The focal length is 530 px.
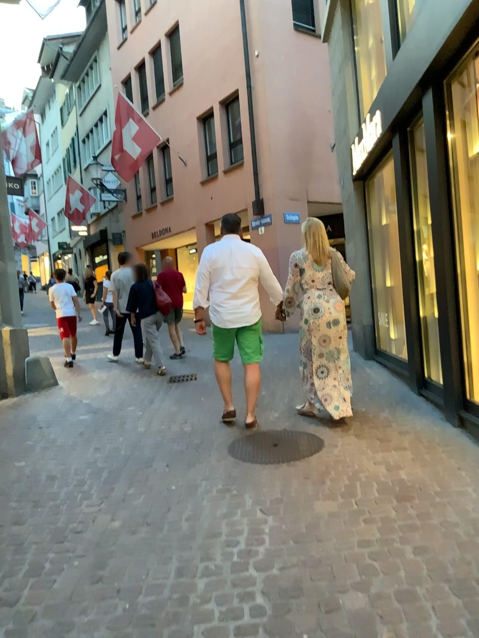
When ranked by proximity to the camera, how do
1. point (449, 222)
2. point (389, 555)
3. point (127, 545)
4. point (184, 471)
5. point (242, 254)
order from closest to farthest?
point (389, 555)
point (127, 545)
point (184, 471)
point (449, 222)
point (242, 254)

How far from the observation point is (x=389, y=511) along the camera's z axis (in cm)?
271

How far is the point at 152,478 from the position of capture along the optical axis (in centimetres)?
350

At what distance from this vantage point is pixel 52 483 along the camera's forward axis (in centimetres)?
352

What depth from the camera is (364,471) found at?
3.27m

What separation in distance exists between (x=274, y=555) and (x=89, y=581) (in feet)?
2.72

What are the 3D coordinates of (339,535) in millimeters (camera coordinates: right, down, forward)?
(478, 1061, 2521)

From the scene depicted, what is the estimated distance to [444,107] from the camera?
3844 millimetres

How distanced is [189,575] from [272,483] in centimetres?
100

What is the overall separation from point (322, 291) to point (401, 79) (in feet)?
5.70

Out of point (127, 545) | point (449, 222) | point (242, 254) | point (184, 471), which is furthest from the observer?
point (242, 254)

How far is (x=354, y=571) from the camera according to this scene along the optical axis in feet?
7.29

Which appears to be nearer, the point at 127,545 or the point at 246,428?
the point at 127,545

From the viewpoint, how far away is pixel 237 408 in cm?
455

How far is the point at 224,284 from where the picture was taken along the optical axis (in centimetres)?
427

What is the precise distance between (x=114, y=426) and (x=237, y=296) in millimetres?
1674

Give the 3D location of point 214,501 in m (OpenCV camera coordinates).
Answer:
(-0.14, 1.09, 3.07)

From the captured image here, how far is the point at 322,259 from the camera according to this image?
435 cm

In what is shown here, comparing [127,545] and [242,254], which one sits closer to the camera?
[127,545]

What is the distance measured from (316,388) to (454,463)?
4.37ft

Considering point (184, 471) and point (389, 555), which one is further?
point (184, 471)

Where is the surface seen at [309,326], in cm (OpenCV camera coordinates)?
(58, 12, 434)

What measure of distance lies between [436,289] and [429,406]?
40.6 inches
